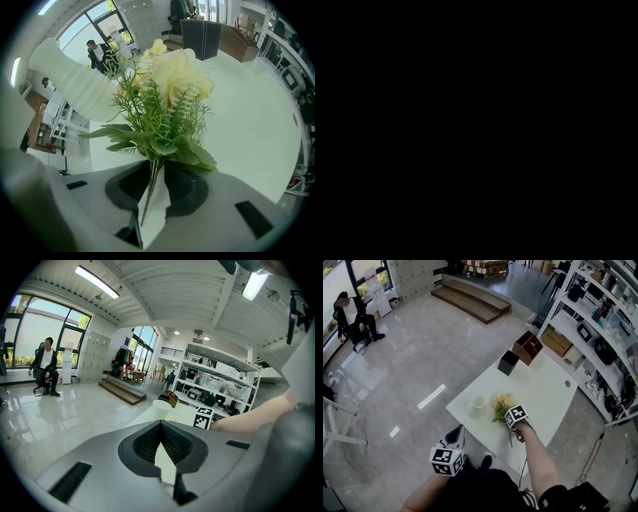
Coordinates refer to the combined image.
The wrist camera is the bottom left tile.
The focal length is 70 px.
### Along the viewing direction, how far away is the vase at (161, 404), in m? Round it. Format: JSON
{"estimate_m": 0.2}

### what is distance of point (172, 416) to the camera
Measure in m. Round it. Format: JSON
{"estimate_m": 0.5}

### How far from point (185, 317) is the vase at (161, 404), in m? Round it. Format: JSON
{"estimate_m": 2.6}

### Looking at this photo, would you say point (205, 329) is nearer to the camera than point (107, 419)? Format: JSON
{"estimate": false}

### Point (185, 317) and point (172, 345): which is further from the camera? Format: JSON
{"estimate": "point (172, 345)"}

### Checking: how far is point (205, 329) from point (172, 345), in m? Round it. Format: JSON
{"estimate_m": 5.7}

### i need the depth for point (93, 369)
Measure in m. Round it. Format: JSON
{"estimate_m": 2.2}

